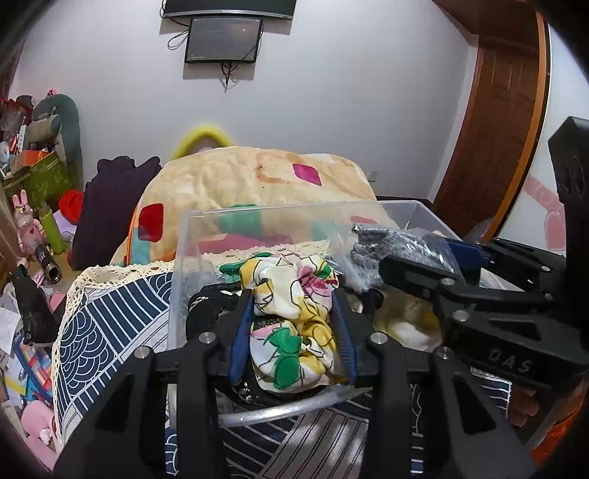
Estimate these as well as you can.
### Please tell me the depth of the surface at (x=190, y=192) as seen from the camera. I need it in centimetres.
Close to 49 centimetres.

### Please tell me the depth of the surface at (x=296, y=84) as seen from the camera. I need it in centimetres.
Close to 115 centimetres.

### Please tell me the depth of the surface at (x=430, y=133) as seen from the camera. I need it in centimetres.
Close to 161 centimetres.

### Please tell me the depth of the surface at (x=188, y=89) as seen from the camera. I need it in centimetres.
Close to 98 centimetres.

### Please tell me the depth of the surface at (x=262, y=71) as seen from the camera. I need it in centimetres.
Close to 105 centimetres.

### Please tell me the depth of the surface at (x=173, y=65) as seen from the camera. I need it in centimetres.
Close to 85 centimetres.

